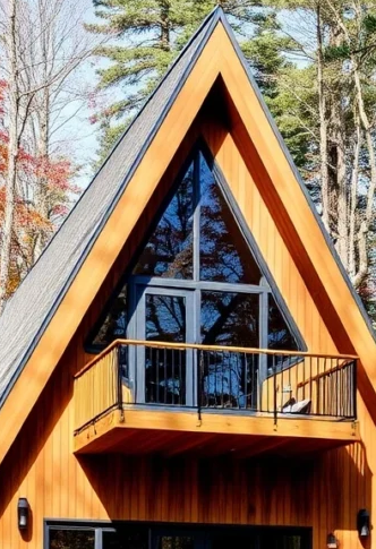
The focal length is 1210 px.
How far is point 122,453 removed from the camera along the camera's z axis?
754 inches

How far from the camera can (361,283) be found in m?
42.8

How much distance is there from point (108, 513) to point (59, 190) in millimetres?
24771

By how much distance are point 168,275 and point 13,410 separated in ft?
12.0

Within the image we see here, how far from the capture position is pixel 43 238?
40744mm

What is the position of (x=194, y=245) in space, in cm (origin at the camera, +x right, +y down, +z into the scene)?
(10, -48, 2013)

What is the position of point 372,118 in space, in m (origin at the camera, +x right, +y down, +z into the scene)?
(6.29, -5.32, 42.35)

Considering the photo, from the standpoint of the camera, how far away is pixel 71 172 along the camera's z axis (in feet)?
140

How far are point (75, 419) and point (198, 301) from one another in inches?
111

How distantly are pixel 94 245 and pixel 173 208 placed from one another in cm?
209

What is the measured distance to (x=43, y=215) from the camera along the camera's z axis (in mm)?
40526

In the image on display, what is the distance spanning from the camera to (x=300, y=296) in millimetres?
20493

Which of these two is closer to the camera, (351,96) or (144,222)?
(144,222)

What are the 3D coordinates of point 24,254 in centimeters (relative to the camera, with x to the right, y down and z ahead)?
(-544, -68, 4027)

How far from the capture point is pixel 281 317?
20324mm

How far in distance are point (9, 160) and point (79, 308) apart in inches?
623

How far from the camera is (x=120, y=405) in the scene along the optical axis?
1711 cm

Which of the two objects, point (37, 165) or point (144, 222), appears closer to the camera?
point (144, 222)

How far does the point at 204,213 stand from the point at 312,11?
2144 cm

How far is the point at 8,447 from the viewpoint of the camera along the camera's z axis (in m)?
17.7
